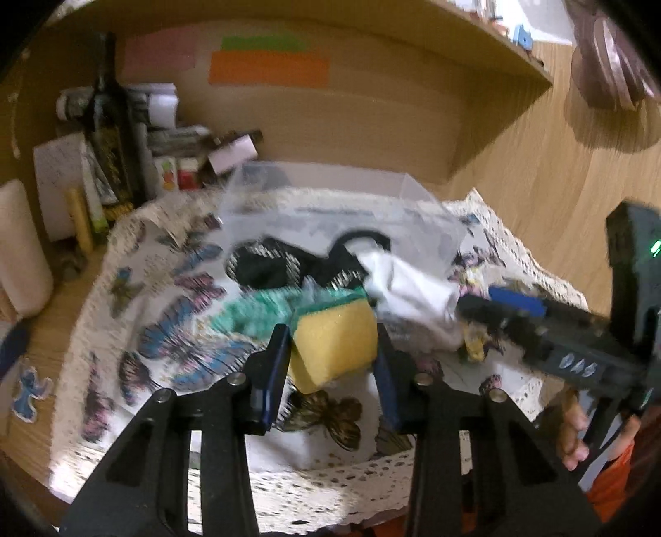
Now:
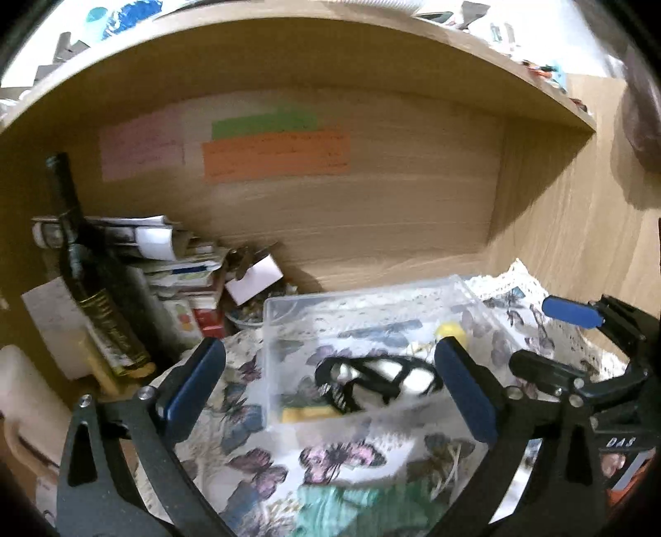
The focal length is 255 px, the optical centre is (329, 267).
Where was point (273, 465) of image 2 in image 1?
[214, 285]
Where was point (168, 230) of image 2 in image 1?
[176, 100]
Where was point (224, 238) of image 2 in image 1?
[216, 127]
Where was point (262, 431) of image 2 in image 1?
[214, 261]
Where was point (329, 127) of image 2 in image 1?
[315, 52]
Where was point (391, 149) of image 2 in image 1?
[365, 76]
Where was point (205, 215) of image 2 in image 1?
[202, 108]
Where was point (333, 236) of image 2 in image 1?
[305, 138]
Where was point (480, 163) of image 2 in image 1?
[447, 104]
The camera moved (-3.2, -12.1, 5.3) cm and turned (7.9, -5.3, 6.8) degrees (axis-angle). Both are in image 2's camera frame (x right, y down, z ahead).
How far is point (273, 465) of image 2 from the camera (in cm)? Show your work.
In image 1: (214, 285)
Lens distortion: too large to triangulate
Depth by eye: about 17.6 cm
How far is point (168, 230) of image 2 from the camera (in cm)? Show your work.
In image 1: (176, 100)
Lens distortion: too large to triangulate
Depth by eye: about 21.4 cm
